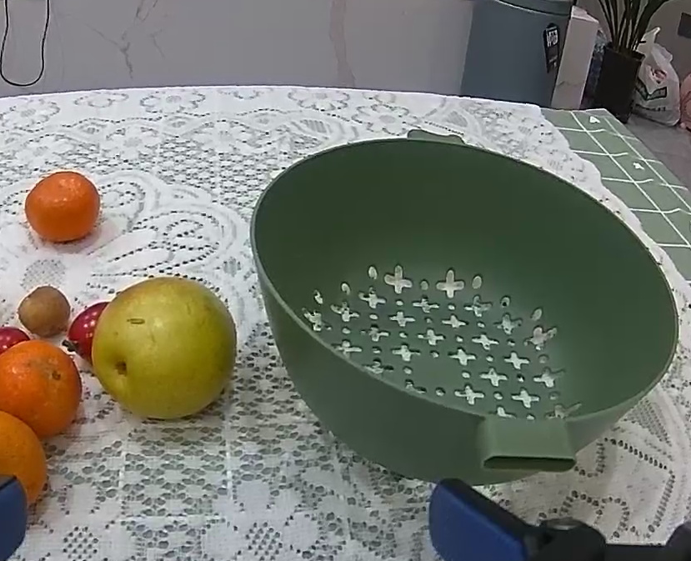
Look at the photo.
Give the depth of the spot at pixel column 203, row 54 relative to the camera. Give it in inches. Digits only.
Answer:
60.9
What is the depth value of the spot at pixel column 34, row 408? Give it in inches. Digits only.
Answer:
9.3
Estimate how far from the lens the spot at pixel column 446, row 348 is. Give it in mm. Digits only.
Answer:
337
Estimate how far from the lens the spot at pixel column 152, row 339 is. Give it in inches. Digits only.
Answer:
9.7
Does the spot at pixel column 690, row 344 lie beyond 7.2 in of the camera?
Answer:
Yep.
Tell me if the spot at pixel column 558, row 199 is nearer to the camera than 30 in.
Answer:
Yep.
